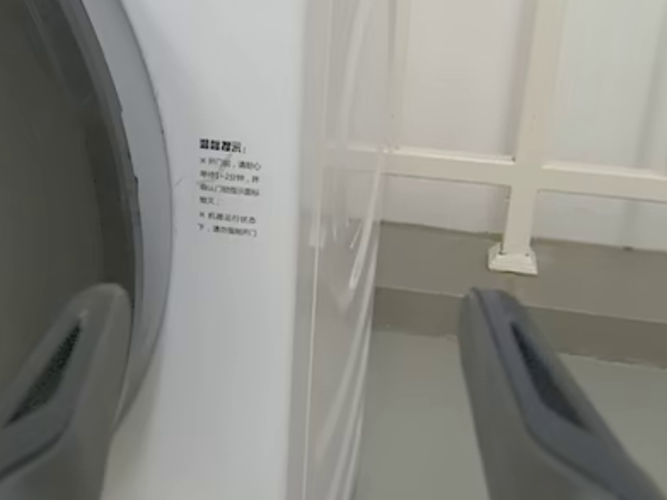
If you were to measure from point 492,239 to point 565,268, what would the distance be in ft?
0.45

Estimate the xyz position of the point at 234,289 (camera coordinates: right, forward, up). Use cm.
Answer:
(-5.1, 41.5, -1.9)

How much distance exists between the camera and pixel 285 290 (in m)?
0.41

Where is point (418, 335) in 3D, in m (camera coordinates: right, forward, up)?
(0.128, 1.322, -0.131)

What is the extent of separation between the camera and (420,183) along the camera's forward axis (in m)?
1.50

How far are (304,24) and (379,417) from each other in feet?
2.63

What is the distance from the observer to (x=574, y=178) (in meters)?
1.37

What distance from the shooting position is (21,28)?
1.062 feet

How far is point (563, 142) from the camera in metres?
1.44

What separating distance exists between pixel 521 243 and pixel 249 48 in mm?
1114

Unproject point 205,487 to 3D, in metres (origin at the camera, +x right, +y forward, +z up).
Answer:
(-0.073, 0.464, -0.132)

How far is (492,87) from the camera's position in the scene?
140.8 centimetres

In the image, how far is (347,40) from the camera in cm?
47.0

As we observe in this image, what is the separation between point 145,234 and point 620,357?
106.7 centimetres

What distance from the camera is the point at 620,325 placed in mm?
1281

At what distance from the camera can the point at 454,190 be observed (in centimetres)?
149.5

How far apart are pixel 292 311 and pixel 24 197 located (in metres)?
0.14

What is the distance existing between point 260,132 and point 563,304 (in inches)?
39.61
